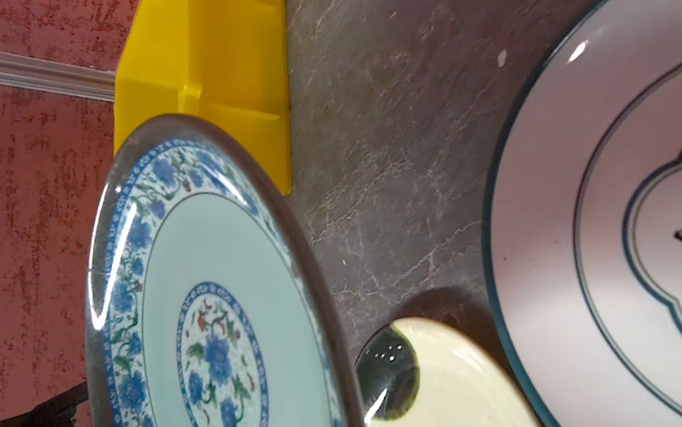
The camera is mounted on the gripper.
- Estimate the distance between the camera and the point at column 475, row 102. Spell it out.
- Twenty-four centimetres
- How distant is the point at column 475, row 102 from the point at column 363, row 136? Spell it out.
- Ten centimetres
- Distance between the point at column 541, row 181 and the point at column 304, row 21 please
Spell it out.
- Twenty-seven centimetres
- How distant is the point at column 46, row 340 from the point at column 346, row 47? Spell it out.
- Sixty-three centimetres
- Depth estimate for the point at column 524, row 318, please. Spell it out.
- Nineteen centimetres
